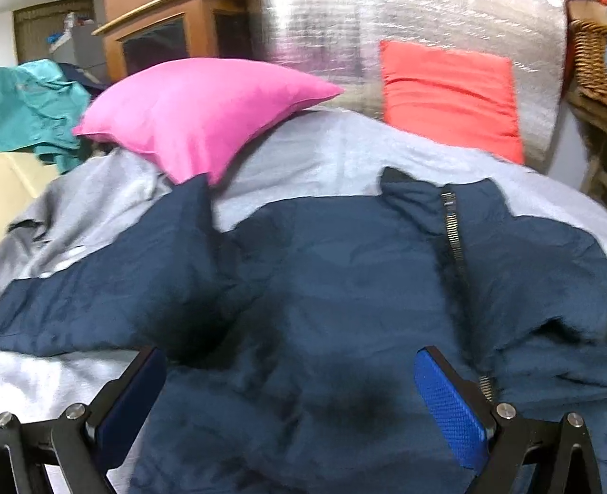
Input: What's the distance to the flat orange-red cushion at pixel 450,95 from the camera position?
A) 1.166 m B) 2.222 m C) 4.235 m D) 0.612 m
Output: D
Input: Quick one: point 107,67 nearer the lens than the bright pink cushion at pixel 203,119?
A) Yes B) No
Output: B
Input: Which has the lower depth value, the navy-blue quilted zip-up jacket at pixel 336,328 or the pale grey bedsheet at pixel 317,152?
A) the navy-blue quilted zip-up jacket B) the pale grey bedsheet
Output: A
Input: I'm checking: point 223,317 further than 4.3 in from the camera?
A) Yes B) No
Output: A
